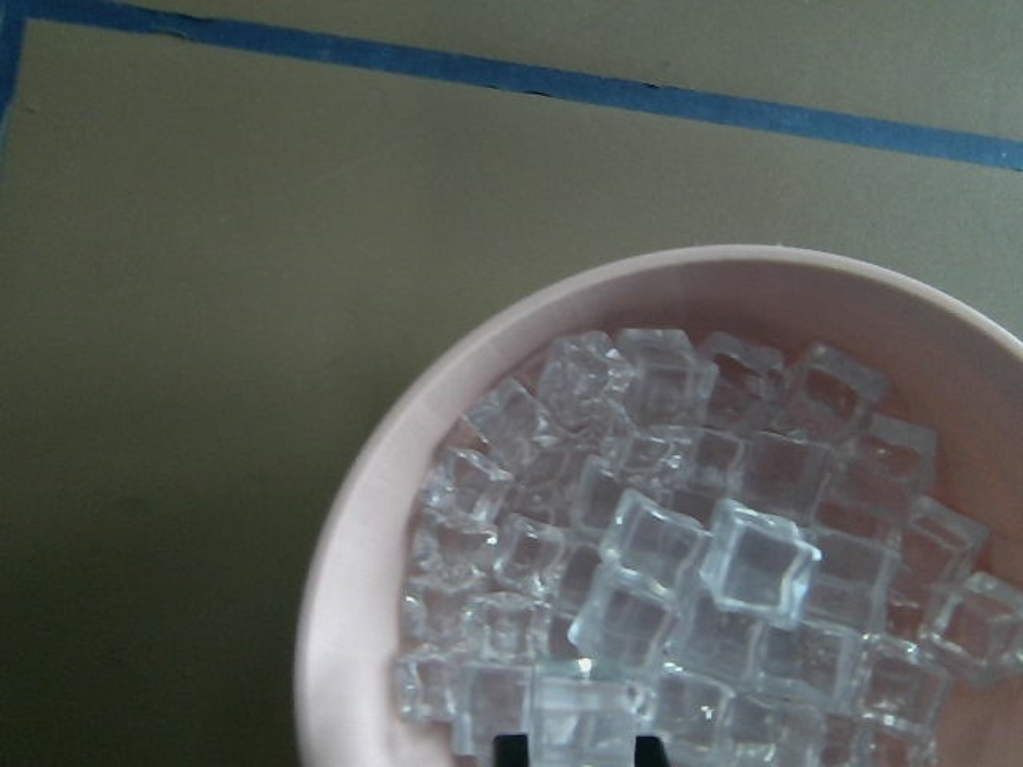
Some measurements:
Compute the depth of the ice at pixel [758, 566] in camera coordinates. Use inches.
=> Around 8.0 in
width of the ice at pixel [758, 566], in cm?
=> Around 2.8 cm
